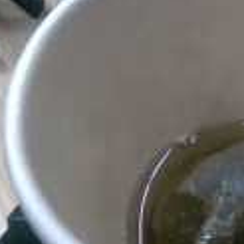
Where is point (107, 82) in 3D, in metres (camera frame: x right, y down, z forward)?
(-0.002, -0.008, 0.093)

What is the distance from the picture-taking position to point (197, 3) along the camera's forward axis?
0.310 feet

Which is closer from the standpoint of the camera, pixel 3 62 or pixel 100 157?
pixel 100 157

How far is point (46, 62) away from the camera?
78mm

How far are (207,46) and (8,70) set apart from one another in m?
0.291

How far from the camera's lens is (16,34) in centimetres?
40.9

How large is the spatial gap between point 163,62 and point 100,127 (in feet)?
0.072

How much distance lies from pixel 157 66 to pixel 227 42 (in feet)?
0.061

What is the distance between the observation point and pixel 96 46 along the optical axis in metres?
0.088

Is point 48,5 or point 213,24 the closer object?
point 213,24

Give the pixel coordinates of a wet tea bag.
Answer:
(235,213)

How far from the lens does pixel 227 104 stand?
0.404 feet

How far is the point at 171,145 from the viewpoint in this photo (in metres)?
0.126

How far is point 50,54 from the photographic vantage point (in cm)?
7.9

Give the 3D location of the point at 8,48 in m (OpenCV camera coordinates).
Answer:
(-0.093, -0.063, 0.395)

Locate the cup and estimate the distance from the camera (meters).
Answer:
[235,44], 0.105 meters

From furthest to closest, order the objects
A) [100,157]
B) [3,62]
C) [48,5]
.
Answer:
[48,5] > [3,62] > [100,157]

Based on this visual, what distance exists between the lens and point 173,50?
0.101 m
